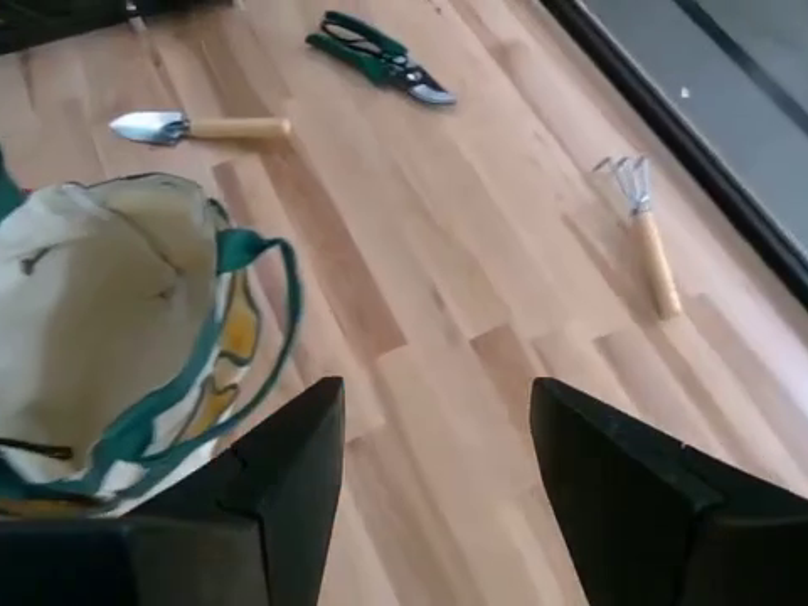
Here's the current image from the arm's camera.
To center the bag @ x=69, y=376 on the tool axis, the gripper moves 24.0 cm to the left and 12.5 cm down.
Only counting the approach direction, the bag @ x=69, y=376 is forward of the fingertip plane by 24.0 cm.
